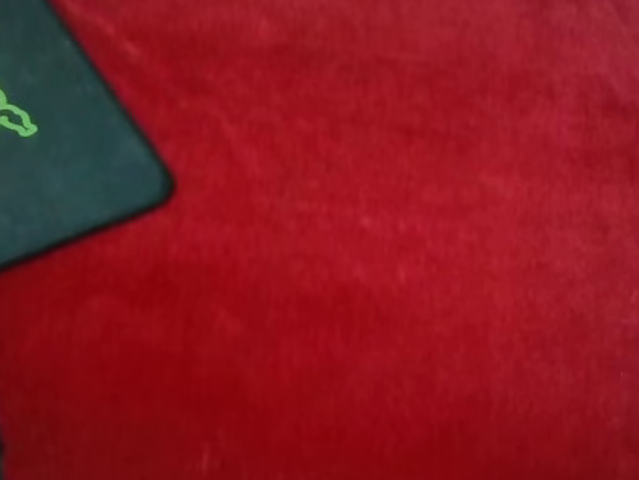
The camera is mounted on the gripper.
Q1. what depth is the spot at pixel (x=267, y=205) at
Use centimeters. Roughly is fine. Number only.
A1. 46

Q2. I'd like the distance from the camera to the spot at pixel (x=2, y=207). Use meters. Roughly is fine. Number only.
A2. 0.45

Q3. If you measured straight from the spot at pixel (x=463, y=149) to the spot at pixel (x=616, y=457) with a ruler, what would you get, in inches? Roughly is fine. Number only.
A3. 7

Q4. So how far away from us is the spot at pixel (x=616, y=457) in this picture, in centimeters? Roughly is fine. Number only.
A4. 40

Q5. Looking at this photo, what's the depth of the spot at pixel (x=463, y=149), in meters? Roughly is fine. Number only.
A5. 0.50

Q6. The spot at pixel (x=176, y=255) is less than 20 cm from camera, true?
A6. Nope.

